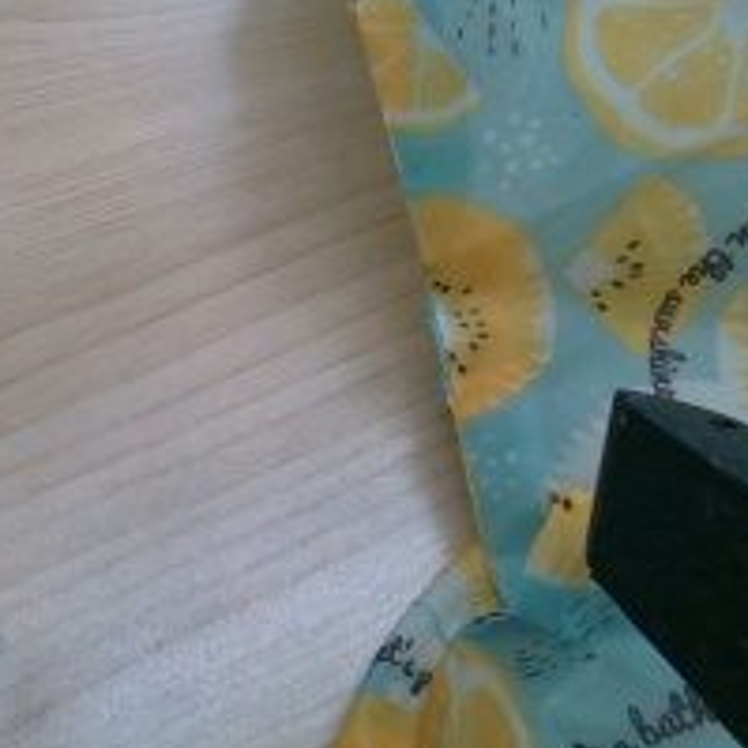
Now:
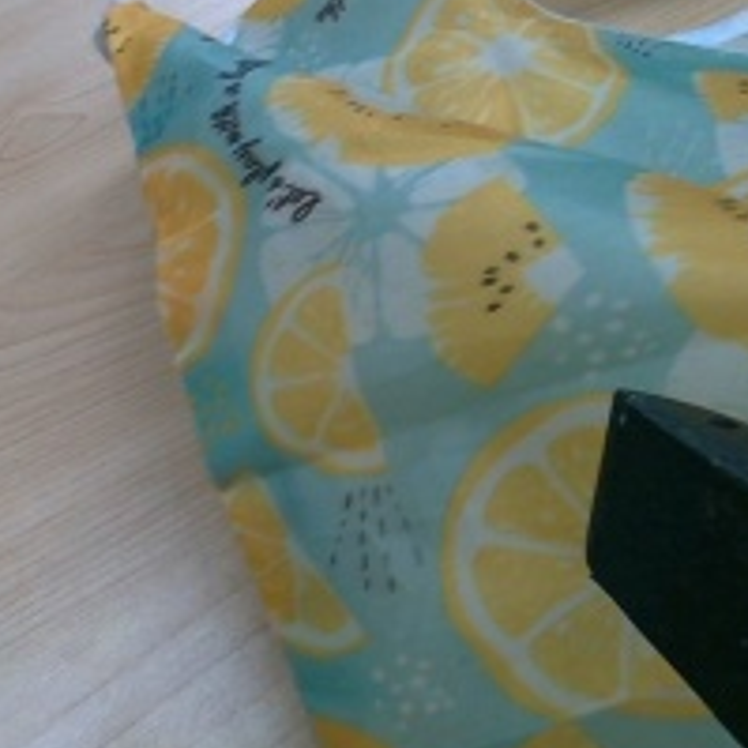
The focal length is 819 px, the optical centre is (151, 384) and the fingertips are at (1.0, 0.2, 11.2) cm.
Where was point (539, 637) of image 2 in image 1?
[651, 85]
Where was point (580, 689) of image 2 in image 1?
[683, 124]
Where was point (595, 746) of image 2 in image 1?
[687, 197]
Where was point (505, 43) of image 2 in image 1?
out of view
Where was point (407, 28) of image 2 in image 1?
out of view
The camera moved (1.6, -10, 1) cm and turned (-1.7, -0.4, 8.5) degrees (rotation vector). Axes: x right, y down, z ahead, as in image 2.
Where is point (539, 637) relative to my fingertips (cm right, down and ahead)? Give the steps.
Same point in image 1: (651, 85)
Lens distortion: small
Corrected for the turn = (651, 85) rotated by (1.7, 0.4, -8.5) degrees = (613, -17)
Shift in y = -17 - 637 = -654 px
Pixels from centre = -17 - 384 = -401 px
Depth = (focal length × move down - pixels from centre × move ahead) / shift = (819 × (-10) - (-401) × 1) / (-654) = (-8190 - (-401)) / (-654) = -7789 / (-654) = 11.9 cm
Right of the camera = (x - centre x) × depth / focal length = (539 - 151) × 11.9 / 819 = 5.6 cm
Down from the camera = (y - centre y) × depth / focal length = (637 - 384) × 11.9 / 819 = 3.7 cm
Offset = (right, down, depth) - fingertips = (5.6, 3.7, 11.9) - (1.0, 0.2, 11.2) = (4.6, 3.5, 0.7) cm
Between the fingers? no
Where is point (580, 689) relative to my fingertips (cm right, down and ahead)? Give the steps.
Same point in image 1: (683, 124)
Lens distortion: small
Corrected for the turn = (683, 124) rotated by (1.7, 0.4, -8.5) degrees = (650, 18)
Shift in y = 18 - 689 = -671 px
Pixels from centre = 18 - 384 = -366 px
Depth = (focal length × move down - pixels from centre × move ahead) / shift = (819 × (-10) - (-366) × 1) / (-671) = (-8190 - (-366)) / (-671) = -7824 / (-671) = 11.7 cm
Right of the camera = (x - centre x) × depth / focal length = (580 - 151) × 11.7 / 819 = 6.1 cm
Down from the camera = (y - centre y) × depth / focal length = (689 - 384) × 11.7 / 819 = 4.4 cm
Offset = (right, down, depth) - fingertips = (6.1, 4.4, 11.7) - (1.0, 0.2, 11.2) = (5.1, 4.2, 0.5) cm
Between the fingers? no
